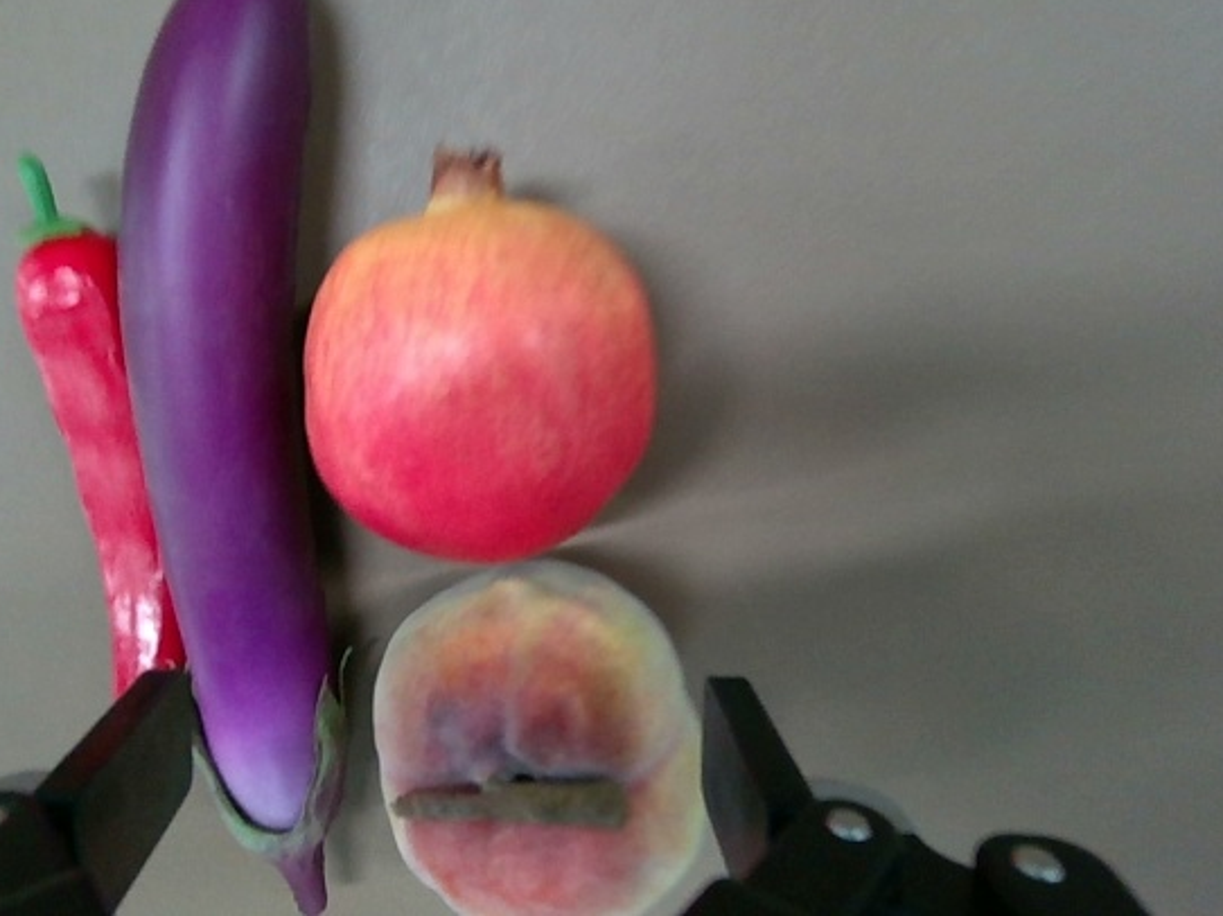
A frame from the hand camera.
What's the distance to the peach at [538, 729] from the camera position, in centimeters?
~17.2 centimeters
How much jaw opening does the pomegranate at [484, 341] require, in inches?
~2.9 inches
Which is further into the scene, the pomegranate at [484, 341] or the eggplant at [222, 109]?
the eggplant
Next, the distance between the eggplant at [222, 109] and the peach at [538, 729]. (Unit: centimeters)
~14.7 centimeters
